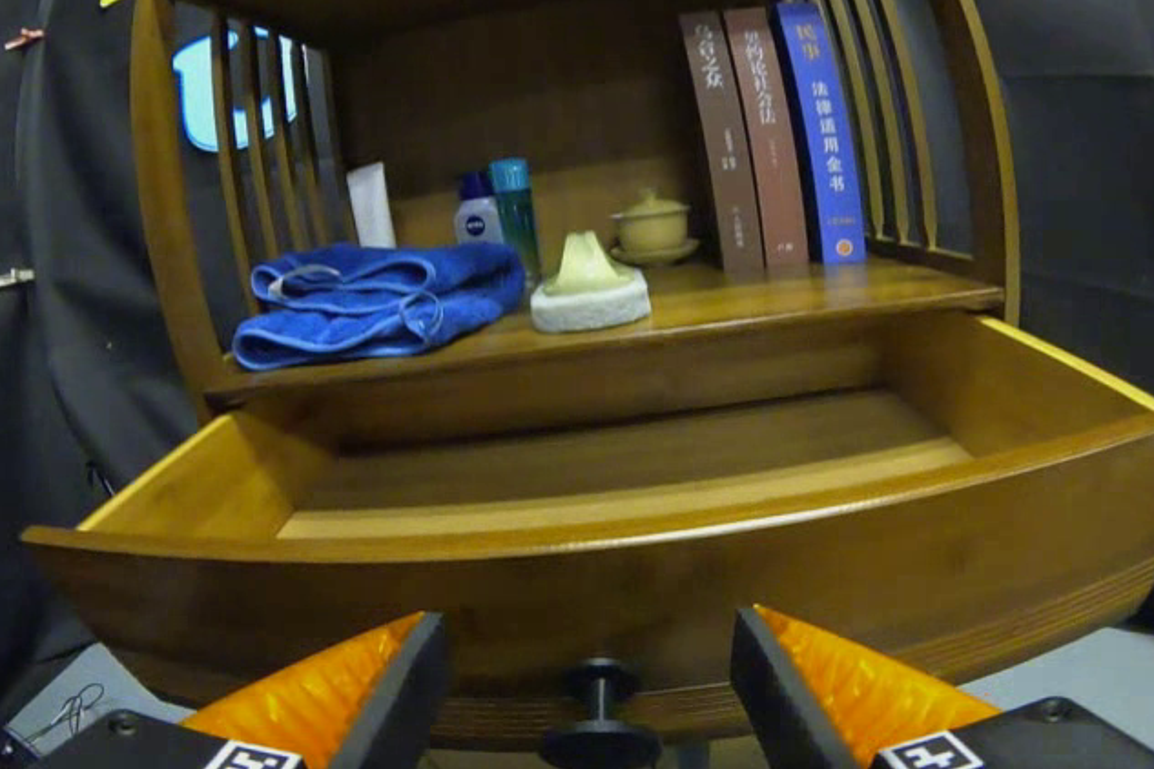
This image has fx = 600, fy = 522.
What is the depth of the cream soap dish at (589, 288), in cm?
36.6
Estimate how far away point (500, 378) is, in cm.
45.7
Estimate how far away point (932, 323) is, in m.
0.367
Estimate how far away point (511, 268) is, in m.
0.478
